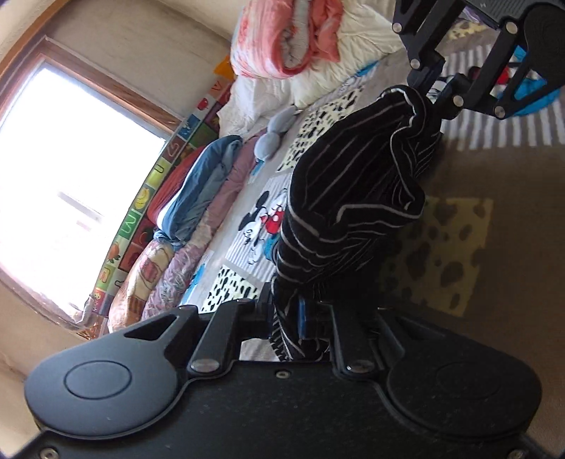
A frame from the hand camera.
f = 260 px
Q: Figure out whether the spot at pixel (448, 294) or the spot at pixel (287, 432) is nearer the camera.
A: the spot at pixel (287, 432)
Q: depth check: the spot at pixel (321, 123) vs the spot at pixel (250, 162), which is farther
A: the spot at pixel (250, 162)
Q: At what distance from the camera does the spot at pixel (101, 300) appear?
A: approx. 125.8 cm
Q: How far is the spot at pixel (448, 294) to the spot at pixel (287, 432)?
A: approx. 24.6 cm
